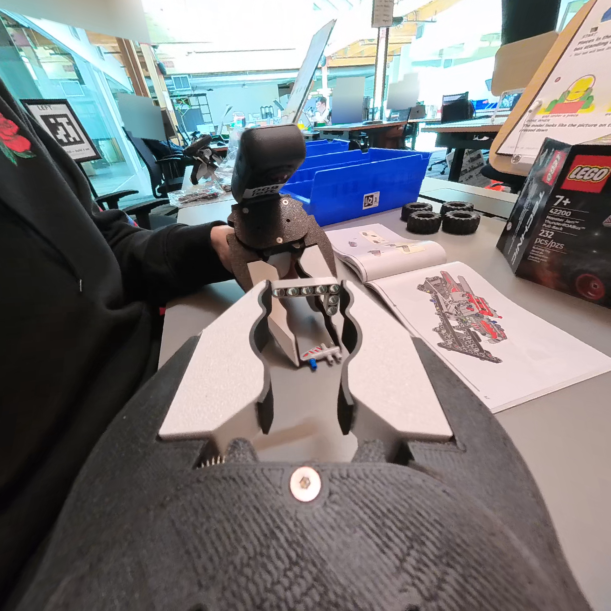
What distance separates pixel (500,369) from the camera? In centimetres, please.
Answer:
I'd say 21.0 centimetres.
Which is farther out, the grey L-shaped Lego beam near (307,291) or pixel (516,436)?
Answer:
I think pixel (516,436).
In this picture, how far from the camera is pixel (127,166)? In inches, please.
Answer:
Roughly 190.0 inches.
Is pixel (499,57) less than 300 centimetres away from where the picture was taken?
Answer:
Yes.
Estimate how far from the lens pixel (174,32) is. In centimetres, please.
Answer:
It's about 459.2 centimetres away.
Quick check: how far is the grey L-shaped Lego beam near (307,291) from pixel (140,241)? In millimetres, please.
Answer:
It's about 279 millimetres.
